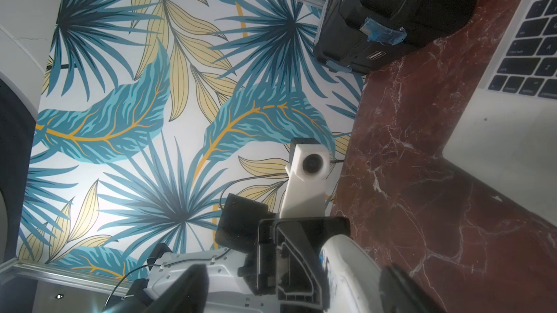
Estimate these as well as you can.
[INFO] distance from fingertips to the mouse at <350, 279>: 1.5 inches
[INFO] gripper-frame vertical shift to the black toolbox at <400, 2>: 5.0 inches up
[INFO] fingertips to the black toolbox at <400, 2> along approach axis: 12.4 inches
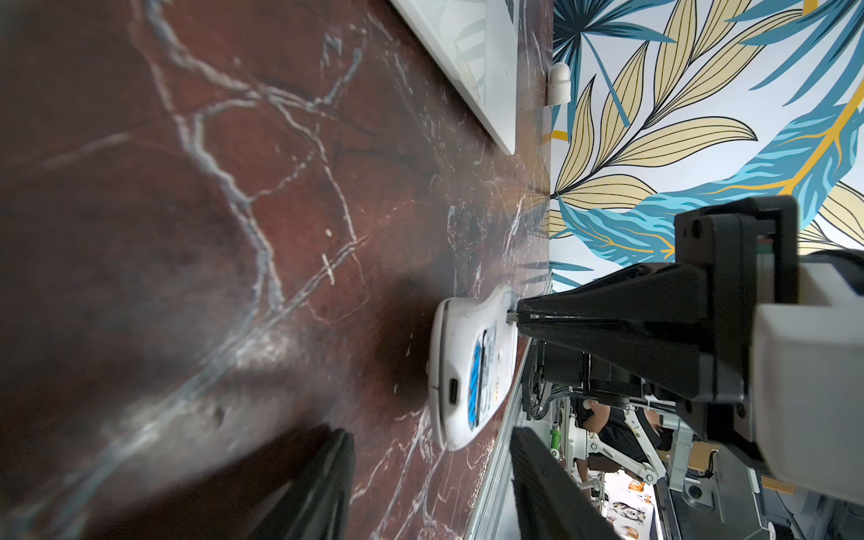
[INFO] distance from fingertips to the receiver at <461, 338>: 1.3 inches
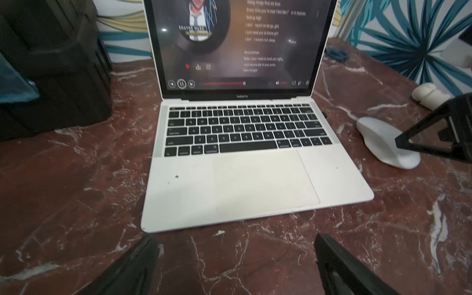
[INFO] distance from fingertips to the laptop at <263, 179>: 5.7 inches
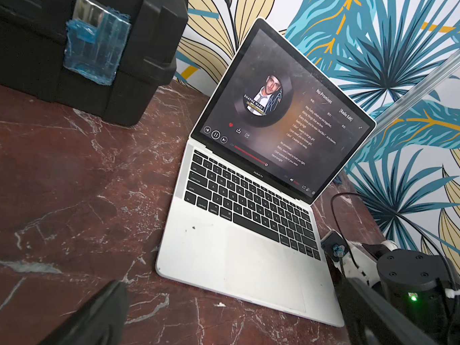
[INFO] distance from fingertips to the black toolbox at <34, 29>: 10.8 inches
